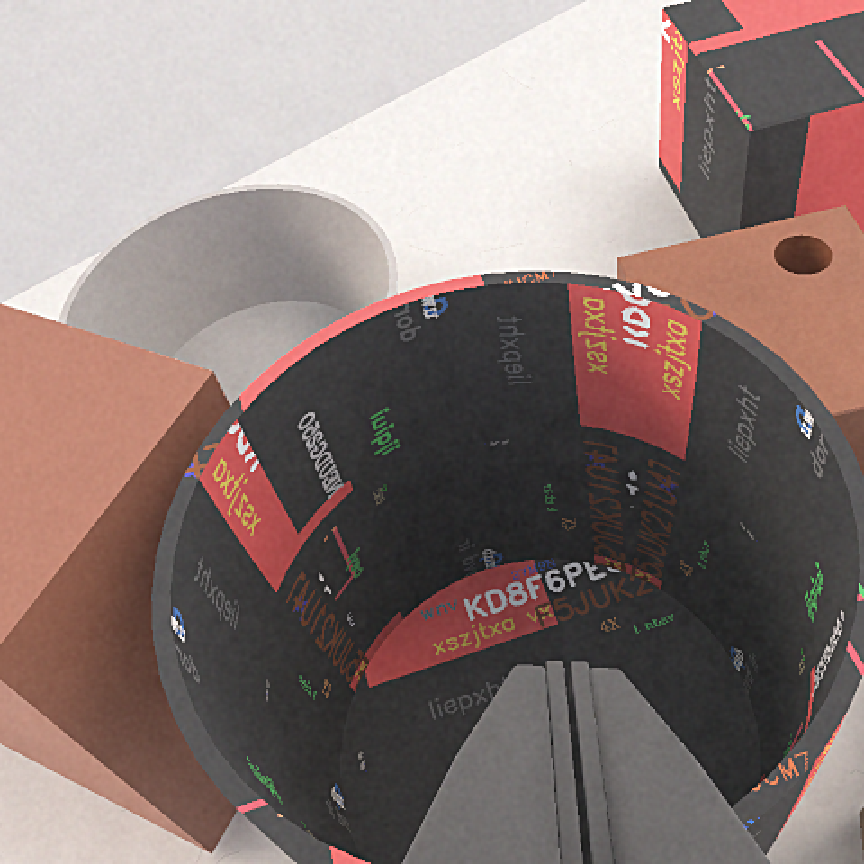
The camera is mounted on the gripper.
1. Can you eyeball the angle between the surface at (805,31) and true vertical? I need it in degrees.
Around 90°.
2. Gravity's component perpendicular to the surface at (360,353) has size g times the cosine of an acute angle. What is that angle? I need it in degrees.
Around 89°.
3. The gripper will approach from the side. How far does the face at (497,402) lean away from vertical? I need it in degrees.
Around 2°.
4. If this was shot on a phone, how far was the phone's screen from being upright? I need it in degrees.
Around 52°.
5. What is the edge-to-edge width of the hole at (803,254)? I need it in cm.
Around 1.5 centimeters.
